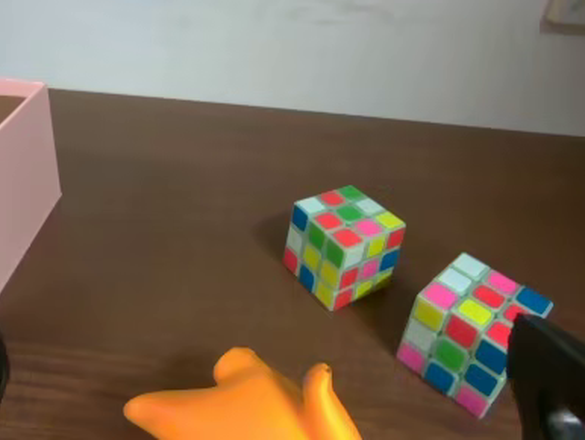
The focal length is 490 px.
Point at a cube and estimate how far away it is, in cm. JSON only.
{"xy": [472, 301], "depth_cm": 27.0}
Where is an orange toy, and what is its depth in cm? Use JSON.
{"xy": [253, 408], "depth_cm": 19.9}
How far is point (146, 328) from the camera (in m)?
0.31
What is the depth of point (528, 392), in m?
0.09
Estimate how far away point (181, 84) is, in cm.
61.3
